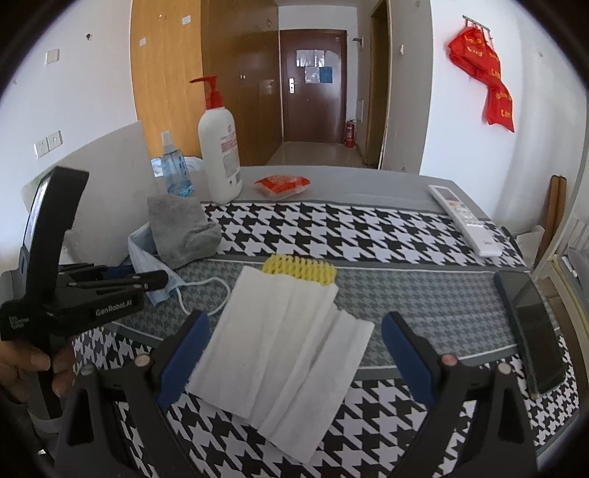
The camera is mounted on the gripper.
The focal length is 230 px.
Horizontal move in the image needed to bring the white remote to the blue spray bottle seen at <175, 166>: left.
Toward the blue spray bottle seen at <175, 166>, the folded white tissue must move in the image in this vertical direction: up.
Relative to the white pump bottle seen at <219, 147>, the folded white tissue in camera depth is closer.
In this shot, the vertical image direction of the white remote with respect to the white pump bottle seen at <219, 147> is down.
To place the red snack packet at the white remote, the robot would have to move it horizontally to the right in the image.
